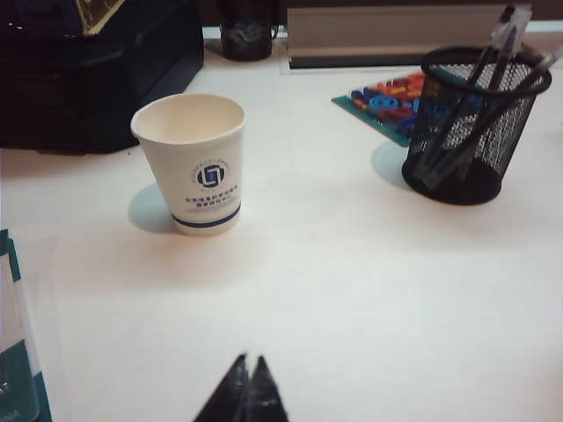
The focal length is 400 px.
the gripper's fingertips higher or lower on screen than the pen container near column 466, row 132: lower
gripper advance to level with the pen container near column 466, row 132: 21.8cm
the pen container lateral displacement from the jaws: 13.5cm right
